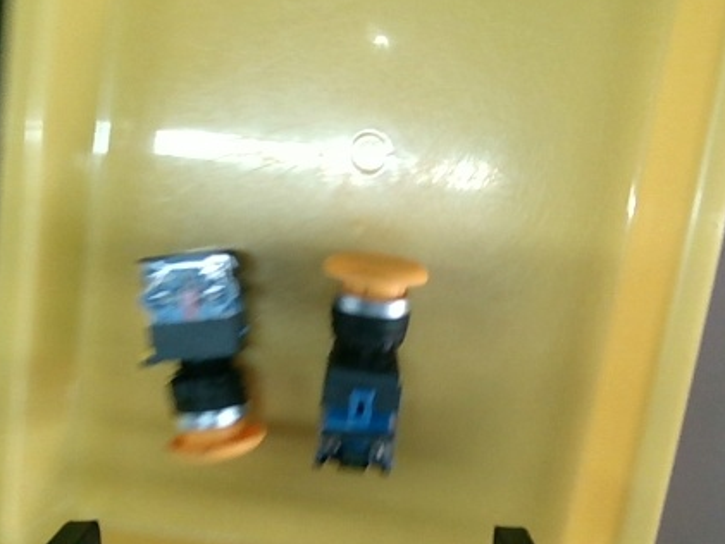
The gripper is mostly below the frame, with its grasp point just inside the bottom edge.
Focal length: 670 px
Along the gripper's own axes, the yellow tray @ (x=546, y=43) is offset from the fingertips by 9 centimetres to the right, 15 centimetres up and 11 centimetres forward.
